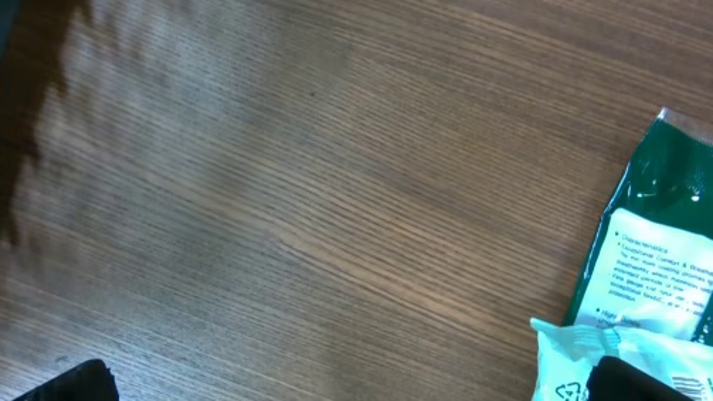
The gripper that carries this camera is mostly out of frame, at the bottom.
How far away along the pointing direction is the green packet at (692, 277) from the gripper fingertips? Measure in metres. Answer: 0.098 metres in the pointing direction.
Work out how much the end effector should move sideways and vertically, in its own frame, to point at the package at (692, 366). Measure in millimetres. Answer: The sideways and vertical offset from the gripper's axis to the package at (692, 366) is 137 millimetres right and 61 millimetres down.
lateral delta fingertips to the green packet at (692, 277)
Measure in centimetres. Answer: 14.8 centimetres right to line up with the green packet at (692, 277).
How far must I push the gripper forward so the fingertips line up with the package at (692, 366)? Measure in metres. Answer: Around 0.070 metres forward.
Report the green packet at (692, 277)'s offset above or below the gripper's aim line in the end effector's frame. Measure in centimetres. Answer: In the gripper frame, the vertical correction needed to align with the green packet at (692, 277) is 3.6 centimetres down.
